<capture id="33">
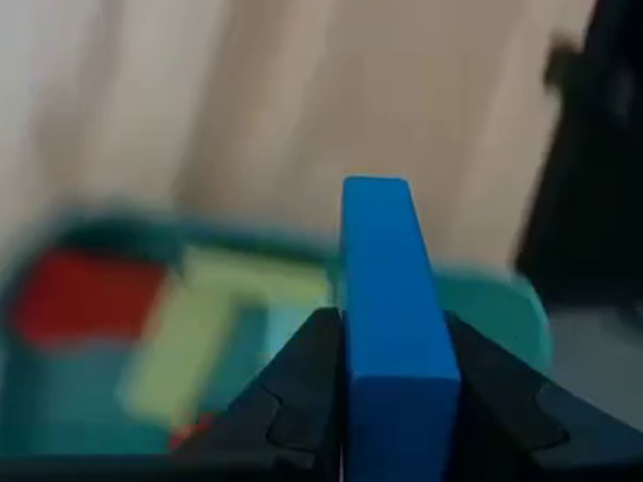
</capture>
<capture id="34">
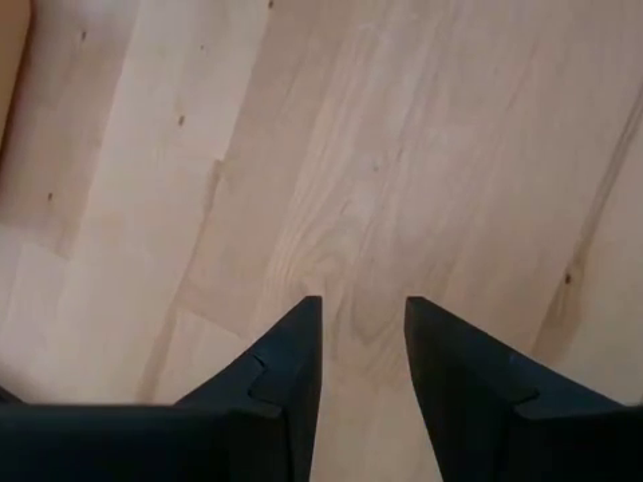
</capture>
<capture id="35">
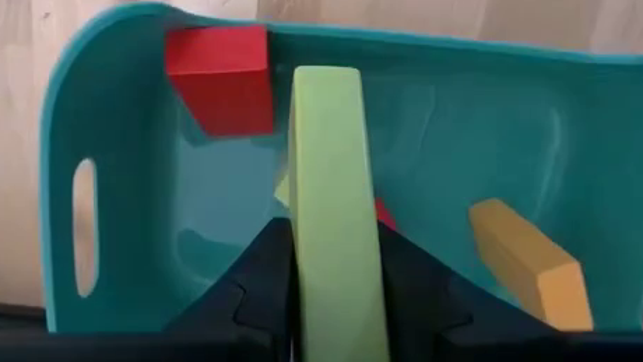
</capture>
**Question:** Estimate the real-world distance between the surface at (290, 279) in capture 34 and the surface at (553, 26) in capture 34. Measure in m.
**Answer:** about 0.177 m

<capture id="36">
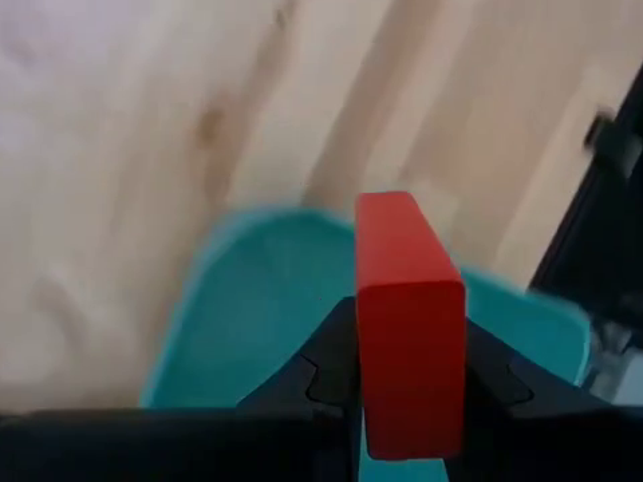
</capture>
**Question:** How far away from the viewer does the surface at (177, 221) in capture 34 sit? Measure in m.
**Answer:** about 0.264 m

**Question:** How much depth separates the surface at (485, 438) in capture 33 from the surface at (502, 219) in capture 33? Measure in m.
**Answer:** about 0.249 m

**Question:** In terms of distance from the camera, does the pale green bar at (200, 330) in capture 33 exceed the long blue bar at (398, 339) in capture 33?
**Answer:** yes

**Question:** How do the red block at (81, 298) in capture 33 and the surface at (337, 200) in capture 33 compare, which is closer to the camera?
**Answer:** the red block at (81, 298) in capture 33

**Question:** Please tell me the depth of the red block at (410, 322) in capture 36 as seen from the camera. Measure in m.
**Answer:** about 0.062 m

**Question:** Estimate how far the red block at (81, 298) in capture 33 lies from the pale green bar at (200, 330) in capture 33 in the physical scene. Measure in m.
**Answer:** about 0.051 m

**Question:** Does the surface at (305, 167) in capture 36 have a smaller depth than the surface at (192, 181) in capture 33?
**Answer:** yes

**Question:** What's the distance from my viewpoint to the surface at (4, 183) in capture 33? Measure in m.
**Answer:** about 0.229 m

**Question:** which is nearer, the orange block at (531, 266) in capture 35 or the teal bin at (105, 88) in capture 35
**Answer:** the teal bin

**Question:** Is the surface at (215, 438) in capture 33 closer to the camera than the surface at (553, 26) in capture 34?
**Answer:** yes

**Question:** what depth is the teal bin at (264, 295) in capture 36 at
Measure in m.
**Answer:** about 0.231 m

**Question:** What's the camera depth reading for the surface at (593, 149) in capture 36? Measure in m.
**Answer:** about 0.288 m

